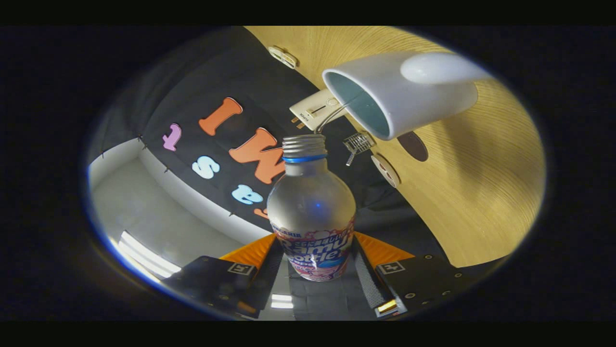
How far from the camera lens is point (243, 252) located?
97mm

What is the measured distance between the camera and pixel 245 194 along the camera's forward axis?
112.0cm

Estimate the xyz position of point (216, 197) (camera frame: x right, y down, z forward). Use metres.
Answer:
(-0.775, 0.161, 1.110)

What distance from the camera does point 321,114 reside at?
44.9cm

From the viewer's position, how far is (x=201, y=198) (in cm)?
125.8

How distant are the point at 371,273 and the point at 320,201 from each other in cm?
6.2

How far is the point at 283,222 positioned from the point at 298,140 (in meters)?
0.06

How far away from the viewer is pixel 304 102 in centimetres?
42.2

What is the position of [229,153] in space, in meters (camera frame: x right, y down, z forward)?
(-0.506, -0.184, 0.871)

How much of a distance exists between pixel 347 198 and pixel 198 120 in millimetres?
993

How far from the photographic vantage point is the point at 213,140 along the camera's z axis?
79.0 cm

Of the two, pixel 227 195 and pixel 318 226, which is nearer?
pixel 318 226

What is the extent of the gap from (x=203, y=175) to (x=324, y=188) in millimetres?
1164

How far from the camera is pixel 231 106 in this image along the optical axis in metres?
0.68

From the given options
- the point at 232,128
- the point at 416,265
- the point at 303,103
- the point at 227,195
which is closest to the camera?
the point at 416,265

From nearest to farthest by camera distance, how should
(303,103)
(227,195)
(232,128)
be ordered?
(303,103)
(232,128)
(227,195)

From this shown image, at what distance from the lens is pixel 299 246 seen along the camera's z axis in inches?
4.05

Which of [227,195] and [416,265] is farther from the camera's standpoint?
[227,195]

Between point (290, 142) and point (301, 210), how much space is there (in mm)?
48

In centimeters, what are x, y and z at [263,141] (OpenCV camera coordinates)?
(-27.8, -24.9, 84.8)

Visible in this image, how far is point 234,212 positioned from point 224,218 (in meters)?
0.37

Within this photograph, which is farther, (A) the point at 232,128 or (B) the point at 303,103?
(A) the point at 232,128

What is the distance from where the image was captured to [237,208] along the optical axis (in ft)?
4.02
